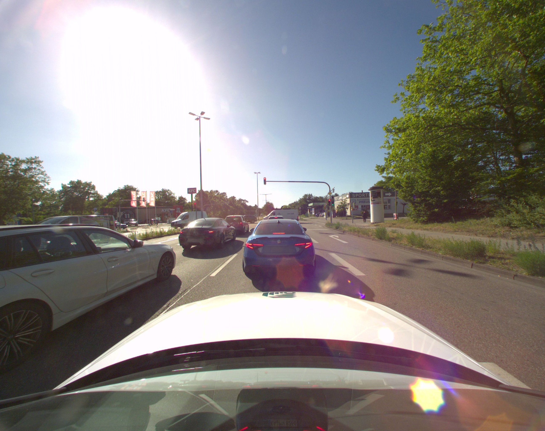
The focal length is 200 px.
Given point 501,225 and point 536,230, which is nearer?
point 536,230

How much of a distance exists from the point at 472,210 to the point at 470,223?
2075 mm

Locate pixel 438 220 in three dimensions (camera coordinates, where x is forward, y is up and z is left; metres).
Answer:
(14.39, -0.40, -11.46)

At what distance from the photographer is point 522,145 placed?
36.4 feet

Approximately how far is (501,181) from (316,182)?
16277 mm

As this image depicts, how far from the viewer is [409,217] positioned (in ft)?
56.2

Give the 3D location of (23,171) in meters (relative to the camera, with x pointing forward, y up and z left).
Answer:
(20.62, 4.23, 25.61)

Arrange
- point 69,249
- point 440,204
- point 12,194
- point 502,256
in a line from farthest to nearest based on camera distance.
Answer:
point 12,194
point 440,204
point 502,256
point 69,249

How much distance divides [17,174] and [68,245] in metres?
29.7

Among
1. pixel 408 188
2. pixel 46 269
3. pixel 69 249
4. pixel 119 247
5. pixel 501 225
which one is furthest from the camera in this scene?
pixel 408 188

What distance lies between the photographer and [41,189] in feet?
69.6

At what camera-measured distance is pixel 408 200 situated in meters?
15.8

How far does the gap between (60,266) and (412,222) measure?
19599 mm

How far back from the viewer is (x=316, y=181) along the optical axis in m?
24.8

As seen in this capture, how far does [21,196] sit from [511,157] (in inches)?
1583

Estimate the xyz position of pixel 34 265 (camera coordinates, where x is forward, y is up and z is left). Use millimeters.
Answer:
(2377, -594, 2819)

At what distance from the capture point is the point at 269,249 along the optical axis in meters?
4.75

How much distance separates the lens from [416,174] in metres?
16.4

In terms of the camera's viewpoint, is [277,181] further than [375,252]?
Yes

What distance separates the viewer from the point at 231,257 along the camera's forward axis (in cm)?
731

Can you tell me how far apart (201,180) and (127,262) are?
78.8 ft

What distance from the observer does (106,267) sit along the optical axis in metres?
3.23

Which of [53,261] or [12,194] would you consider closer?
[53,261]
